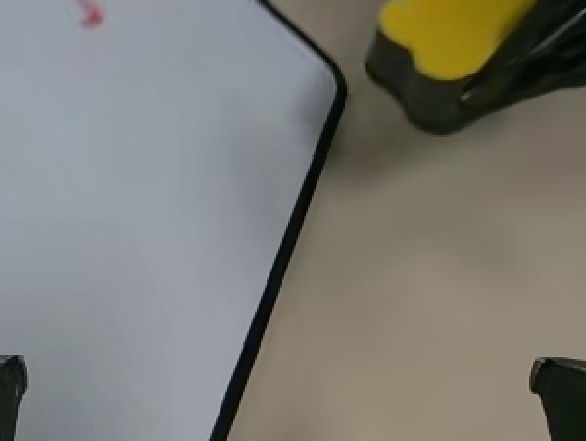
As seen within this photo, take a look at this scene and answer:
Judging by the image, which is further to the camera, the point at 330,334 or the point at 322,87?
the point at 322,87

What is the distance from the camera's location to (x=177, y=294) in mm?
194

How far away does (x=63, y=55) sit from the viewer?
0.205 metres

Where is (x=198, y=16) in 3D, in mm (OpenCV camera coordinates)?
(-30, -63, 247)

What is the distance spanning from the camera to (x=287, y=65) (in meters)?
0.263

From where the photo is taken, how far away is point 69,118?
19.7 cm

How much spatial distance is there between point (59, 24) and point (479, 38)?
0.353 ft

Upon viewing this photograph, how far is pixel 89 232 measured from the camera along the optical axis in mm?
186

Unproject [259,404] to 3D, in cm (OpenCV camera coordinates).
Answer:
(-0.9, 4.7, 19.4)

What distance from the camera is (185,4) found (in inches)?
9.68

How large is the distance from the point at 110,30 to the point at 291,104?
2.49 inches

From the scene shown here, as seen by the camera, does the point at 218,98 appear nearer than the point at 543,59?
No

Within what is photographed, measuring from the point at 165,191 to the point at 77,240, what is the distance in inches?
1.28

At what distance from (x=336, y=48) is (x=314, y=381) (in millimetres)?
142

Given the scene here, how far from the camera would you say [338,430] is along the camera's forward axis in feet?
0.625

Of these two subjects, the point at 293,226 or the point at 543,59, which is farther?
the point at 293,226

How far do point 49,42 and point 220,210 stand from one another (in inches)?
2.49

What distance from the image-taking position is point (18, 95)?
190 millimetres

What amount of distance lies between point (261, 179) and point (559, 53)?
87 mm

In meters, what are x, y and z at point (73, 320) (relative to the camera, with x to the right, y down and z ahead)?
(-0.050, 0.023, 0.172)

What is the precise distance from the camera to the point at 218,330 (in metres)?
0.197
